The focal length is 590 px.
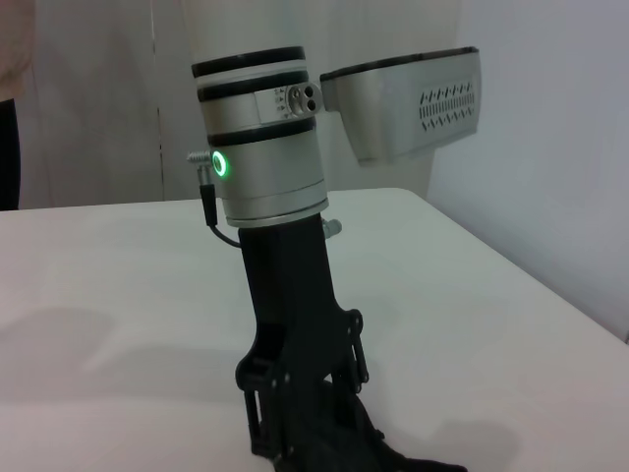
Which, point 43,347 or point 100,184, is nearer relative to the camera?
point 43,347

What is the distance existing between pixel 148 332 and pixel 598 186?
0.45 metres

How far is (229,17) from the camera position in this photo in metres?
0.27

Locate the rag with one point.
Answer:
(425, 466)

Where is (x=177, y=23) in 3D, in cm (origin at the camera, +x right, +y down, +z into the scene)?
(-36.0, -53.9, 150.5)

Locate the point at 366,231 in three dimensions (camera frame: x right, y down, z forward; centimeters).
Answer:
(5.4, -0.8, 70.6)

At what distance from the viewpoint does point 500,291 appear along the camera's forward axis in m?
0.61

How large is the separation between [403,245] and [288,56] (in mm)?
427

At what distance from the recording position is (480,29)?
29.58 inches

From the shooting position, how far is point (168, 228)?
66.0 centimetres

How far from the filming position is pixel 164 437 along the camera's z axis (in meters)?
0.38

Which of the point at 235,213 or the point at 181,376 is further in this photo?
the point at 181,376

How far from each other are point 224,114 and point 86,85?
1.39 metres

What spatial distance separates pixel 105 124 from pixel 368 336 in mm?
1280

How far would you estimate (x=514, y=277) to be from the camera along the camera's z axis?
25.17 inches

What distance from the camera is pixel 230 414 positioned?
1.343 ft

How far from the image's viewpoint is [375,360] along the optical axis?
1.578 ft

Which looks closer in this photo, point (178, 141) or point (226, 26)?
point (226, 26)
